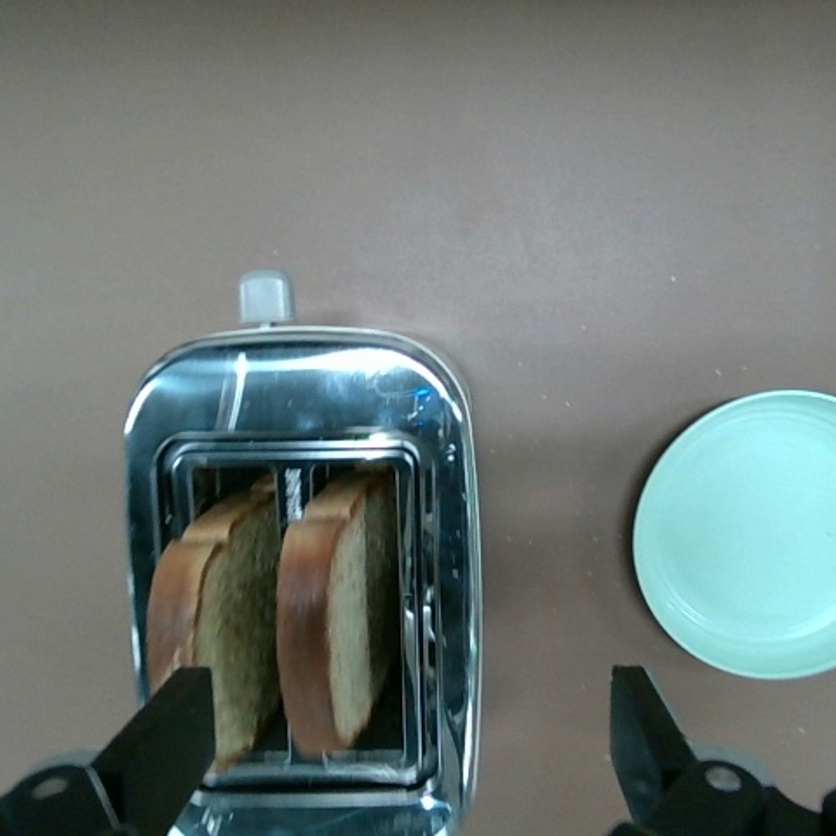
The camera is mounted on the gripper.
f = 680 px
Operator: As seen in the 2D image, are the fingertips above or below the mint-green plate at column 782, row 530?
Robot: below
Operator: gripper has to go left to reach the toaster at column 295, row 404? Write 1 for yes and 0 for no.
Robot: 1
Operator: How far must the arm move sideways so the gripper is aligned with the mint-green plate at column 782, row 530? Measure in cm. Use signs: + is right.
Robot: 23.9
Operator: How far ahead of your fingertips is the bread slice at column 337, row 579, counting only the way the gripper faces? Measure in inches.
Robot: 3.9
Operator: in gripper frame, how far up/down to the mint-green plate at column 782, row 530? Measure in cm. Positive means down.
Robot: 3.8
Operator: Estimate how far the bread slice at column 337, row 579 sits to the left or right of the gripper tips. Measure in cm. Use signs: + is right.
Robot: -3.6
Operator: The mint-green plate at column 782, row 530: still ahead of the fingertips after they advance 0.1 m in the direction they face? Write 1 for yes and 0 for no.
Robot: 1
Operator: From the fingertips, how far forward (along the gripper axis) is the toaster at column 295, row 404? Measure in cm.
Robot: 12.3
